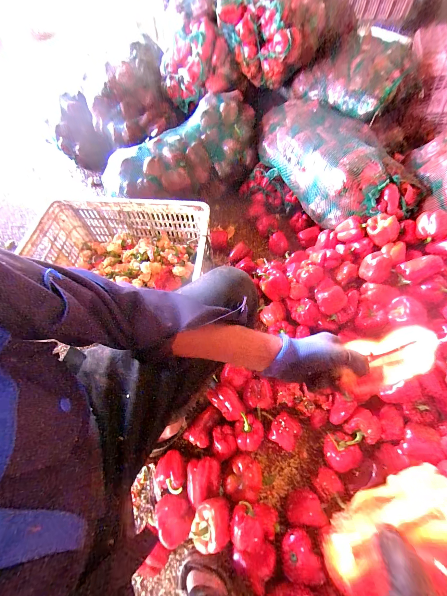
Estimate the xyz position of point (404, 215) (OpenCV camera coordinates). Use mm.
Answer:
(634, -290, 863)

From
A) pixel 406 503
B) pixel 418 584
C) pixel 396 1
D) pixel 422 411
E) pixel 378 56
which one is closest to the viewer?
pixel 418 584

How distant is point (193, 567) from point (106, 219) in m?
0.950

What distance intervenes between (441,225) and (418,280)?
0.753 feet

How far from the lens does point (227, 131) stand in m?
1.021

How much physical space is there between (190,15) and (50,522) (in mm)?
1741

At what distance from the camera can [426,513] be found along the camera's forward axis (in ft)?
0.652

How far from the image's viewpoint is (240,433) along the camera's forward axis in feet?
2.096

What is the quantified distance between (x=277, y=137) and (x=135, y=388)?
1.076m

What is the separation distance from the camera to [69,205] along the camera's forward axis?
800mm

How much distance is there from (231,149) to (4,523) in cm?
118.4

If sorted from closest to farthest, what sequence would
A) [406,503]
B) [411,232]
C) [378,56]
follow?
[406,503] < [411,232] < [378,56]

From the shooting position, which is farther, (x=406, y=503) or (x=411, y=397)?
(x=411, y=397)

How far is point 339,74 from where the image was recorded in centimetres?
106.9

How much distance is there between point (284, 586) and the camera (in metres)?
0.516

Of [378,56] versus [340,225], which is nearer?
[340,225]

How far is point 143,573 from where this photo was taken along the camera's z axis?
21.49 inches

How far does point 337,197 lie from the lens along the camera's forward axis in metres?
0.846

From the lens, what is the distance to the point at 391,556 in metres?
0.179

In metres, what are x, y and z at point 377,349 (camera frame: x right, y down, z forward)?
(0.221, 0.074, 0.354)

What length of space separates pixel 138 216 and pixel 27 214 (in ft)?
2.867

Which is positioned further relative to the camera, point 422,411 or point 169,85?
point 169,85

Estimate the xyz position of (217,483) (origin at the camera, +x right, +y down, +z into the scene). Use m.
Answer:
(-0.013, 0.442, 0.586)
